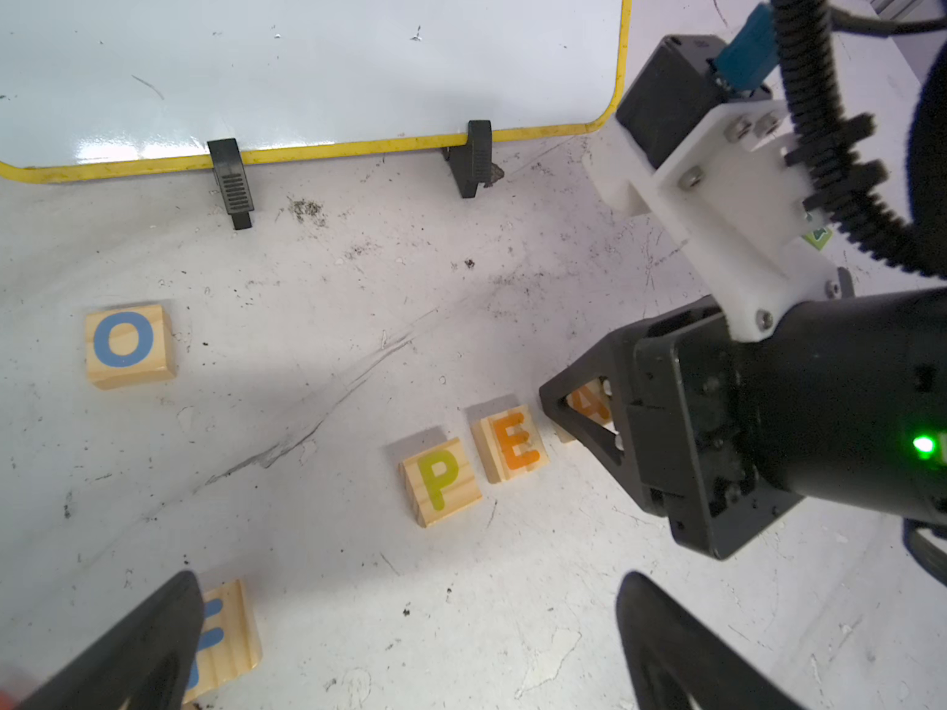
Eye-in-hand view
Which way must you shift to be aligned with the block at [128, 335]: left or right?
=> Left
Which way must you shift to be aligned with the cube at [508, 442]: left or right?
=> Right
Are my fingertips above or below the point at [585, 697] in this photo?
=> Above
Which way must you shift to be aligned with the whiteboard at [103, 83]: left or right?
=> Left
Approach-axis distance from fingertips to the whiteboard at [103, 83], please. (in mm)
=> Approximately 153 millimetres
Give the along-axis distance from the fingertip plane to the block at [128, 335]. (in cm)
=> Approximately 10.3 centimetres
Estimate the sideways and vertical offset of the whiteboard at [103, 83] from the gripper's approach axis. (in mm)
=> Left 138 millimetres, up 109 millimetres
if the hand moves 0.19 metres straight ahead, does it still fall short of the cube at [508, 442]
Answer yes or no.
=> No
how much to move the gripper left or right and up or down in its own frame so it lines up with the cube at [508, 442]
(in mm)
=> Right 46 millimetres, down 37 millimetres
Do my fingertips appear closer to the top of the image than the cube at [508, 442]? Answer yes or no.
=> No
